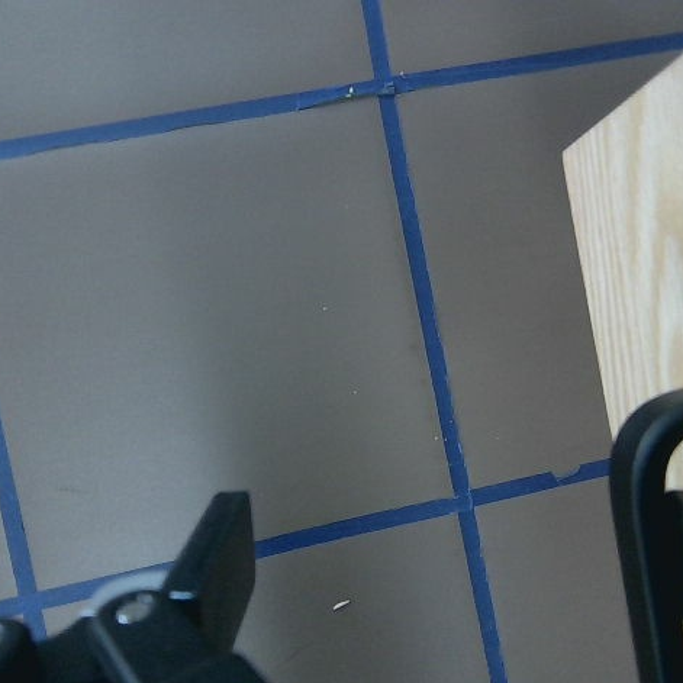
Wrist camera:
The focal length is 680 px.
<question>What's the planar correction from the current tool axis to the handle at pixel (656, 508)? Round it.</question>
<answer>It needs 4 cm right and 1 cm up.</answer>
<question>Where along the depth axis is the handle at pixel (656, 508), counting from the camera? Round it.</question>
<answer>It's roughly 14 cm from the lens.</answer>
